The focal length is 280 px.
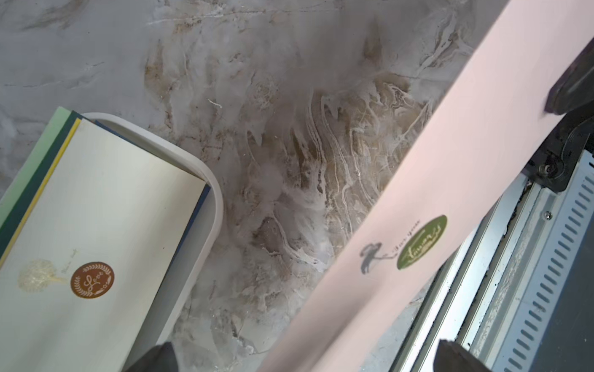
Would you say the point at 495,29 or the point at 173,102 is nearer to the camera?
the point at 495,29

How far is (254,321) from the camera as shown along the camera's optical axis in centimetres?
28.8

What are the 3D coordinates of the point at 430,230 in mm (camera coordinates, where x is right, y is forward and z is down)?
(61, 126, 19)

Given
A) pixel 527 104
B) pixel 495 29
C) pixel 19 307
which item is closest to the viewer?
pixel 495 29

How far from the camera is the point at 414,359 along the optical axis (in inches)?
11.56

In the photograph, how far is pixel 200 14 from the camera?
0.342 metres

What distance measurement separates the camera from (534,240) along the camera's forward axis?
325 mm

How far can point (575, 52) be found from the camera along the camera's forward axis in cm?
11.1

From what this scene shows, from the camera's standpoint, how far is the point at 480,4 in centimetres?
37.9

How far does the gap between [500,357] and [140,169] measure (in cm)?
41.1

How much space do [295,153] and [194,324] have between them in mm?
196

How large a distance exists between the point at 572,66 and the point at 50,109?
420 mm

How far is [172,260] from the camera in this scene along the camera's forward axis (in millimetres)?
282

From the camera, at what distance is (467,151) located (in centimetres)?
10.2

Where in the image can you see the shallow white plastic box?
[212,196]

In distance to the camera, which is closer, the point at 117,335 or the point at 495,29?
the point at 495,29

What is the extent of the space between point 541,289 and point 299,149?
1.042 ft

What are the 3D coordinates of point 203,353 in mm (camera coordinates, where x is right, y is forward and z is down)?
(-93, 280, 156)
